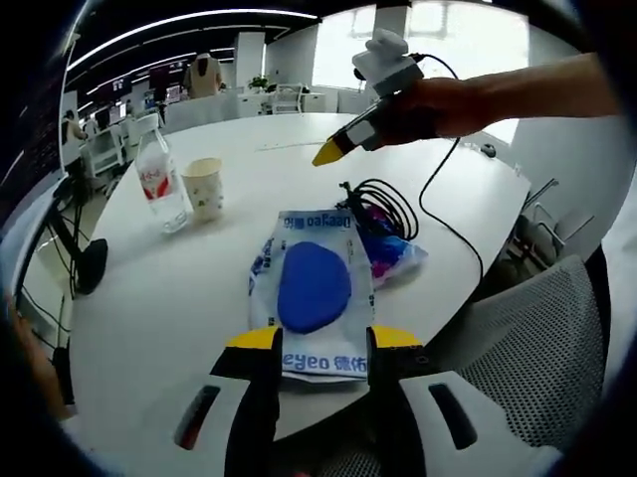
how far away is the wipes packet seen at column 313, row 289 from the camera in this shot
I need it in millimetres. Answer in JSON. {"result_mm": 205}
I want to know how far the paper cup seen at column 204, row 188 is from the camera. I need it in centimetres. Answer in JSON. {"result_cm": 24.2}
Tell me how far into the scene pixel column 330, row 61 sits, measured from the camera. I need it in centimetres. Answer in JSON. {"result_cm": 308.7}
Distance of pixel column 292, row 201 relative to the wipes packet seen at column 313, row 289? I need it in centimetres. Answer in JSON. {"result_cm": 18.0}
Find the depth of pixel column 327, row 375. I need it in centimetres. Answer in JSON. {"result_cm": 13.7}
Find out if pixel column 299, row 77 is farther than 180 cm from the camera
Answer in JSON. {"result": true}
